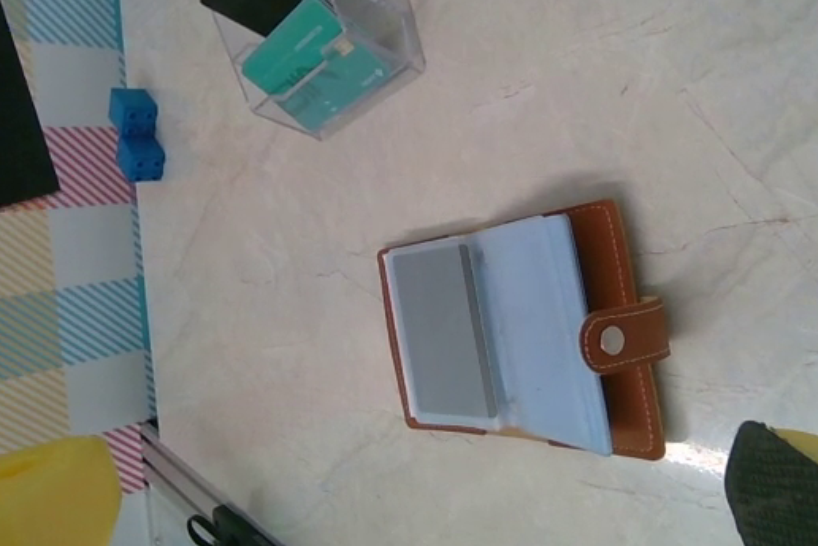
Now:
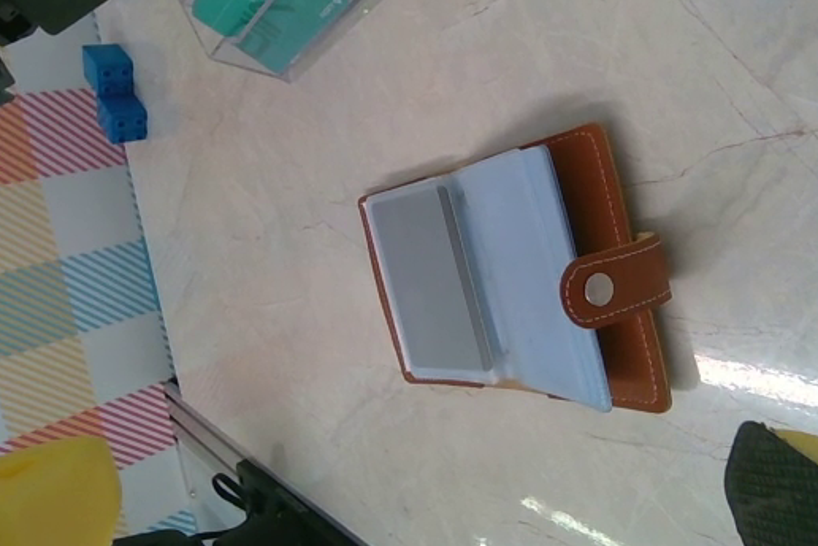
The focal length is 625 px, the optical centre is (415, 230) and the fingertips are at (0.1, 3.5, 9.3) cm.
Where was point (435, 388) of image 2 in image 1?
[435, 434]
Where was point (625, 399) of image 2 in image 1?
[622, 447]
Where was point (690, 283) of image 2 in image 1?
[686, 344]
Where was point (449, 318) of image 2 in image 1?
[459, 366]
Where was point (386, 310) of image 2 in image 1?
[395, 356]
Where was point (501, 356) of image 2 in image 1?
[506, 404]
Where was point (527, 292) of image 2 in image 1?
[537, 345]
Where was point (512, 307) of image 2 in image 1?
[521, 358]
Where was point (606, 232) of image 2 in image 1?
[614, 294]
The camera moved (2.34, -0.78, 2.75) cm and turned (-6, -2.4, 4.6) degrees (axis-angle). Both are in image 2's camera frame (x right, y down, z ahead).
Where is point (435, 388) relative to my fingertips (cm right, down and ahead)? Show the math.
In image 1: (435, 434)
Lens distortion: small
With the camera's turn undone = (435, 434) rotated by (6, 2.4, -4.6) degrees = (474, 361)
Shift in x = 474 - 435 = 39 px
Pixels from centre = 474 - 415 = 59 px
Depth = (focal length * move right - pixels from centre * move ahead) / shift = (625 * 2.34 - 59 * 2.75) / 39 = (1462.5 - 162.25) / 39 = 1300.25 / 39 = 33.3 cm
Right of the camera = (x - centre x) * depth / focal length = (435 - 415) * 33.3 / 625 = 1.1 cm
Down from the camera = (y - centre y) * depth / focal length = (388 - 230) * 33.3 / 625 = 8.4 cm
From the fingertips = (right, down, depth) - fingertips = (1.1, 8.4, 33.3) - (0.1, 3.5, 9.3) = (1.0, 4.9, 24.0) cm
Between the fingers? no
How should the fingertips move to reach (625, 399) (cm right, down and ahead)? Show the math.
In image 1: (622, 447)
Lens distortion: small
With the camera's turn undone = (622, 447) rotated by (6, 2.4, -4.6) degrees = (659, 361)
Shift in y = 361 - 399 = -38 px
Pixels from centre = 361 - 230 = 131 px
Depth = (focal length * move down - pixels from centre * move ahead) / shift = (625 * (-0.78) - 131 * 2.75) / (-38) = (-487.5 - 360.25) / (-38) = -847.75 / (-38) = 22.3 cm
Right of the camera = (x - centre x) * depth / focal length = (625 - 415) * 22.3 / 625 = 7.5 cm
Down from the camera = (y - centre y) * depth / focal length = (399 - 230) * 22.3 / 625 = 6.0 cm
From the fingertips = (right, down, depth) - fingertips = (7.5, 6.0, 22.3) - (0.1, 3.5, 9.3) = (7.4, 2.5, 13.0) cm
Between the fingers? no
